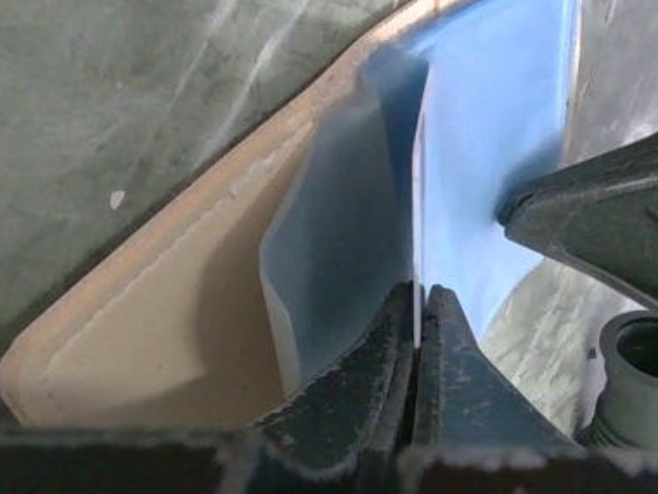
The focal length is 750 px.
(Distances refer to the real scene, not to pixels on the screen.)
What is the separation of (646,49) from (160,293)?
22.4 centimetres

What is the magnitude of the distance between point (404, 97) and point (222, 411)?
69 mm

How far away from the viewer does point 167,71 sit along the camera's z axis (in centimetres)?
10.9

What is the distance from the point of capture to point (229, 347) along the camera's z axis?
138 mm

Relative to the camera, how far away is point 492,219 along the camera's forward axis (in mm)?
191

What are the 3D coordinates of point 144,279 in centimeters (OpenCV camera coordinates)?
(-2.6, 0.5, 11.6)

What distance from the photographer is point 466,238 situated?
0.613ft

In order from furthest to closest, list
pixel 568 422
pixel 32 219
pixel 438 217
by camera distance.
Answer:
pixel 568 422 > pixel 438 217 > pixel 32 219

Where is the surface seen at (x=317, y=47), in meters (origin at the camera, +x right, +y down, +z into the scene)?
(-0.002, -0.035, 0.131)

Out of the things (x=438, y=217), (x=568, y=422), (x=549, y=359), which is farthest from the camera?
(x=568, y=422)

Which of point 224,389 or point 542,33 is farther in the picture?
point 542,33

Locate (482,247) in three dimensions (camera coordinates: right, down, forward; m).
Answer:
(0.040, 0.000, 0.192)

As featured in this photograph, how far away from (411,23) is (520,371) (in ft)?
0.519

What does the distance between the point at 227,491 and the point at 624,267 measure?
17.9cm

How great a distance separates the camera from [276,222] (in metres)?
0.135

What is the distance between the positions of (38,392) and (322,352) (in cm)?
6.3

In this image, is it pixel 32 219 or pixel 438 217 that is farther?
pixel 438 217

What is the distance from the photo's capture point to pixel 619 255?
0.190m

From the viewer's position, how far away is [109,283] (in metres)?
0.112

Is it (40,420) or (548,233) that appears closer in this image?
(40,420)

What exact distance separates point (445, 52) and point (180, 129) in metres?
0.063

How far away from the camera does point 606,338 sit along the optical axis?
311 mm

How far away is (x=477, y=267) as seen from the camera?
194 mm
